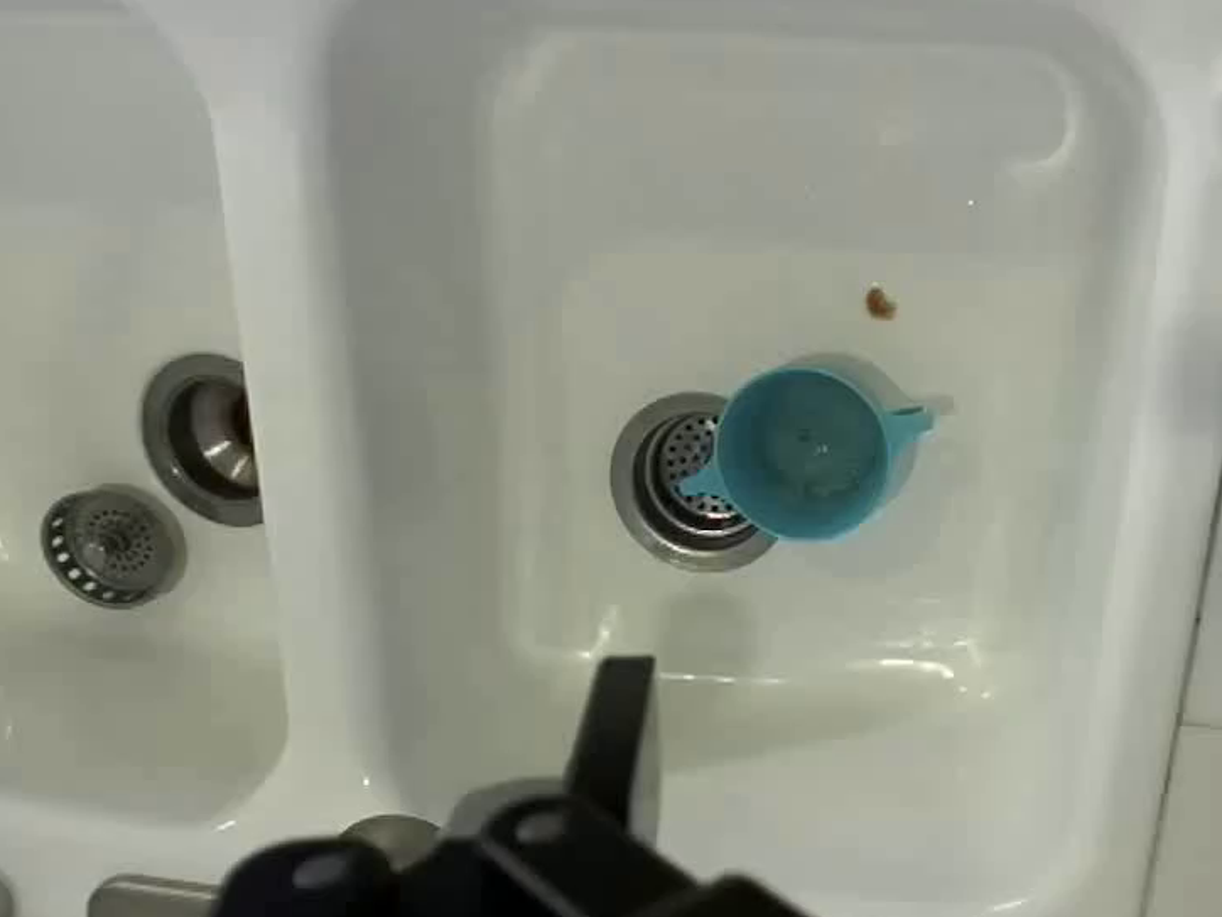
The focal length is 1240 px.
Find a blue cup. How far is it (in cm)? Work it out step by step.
Position in the image: (807, 453)
Opposite edges: (726, 400), (895, 495)
Apparent span = √((895 - 726)² + (495 - 400)²) = 194 px
Actual span ≈ 10.6 cm
Depth = focal length × actual span / apparent span = 1240 × 10.6 / 194 = 67.8 cm
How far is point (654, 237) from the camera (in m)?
0.686
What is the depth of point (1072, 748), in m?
0.568
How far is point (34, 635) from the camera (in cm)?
81.9
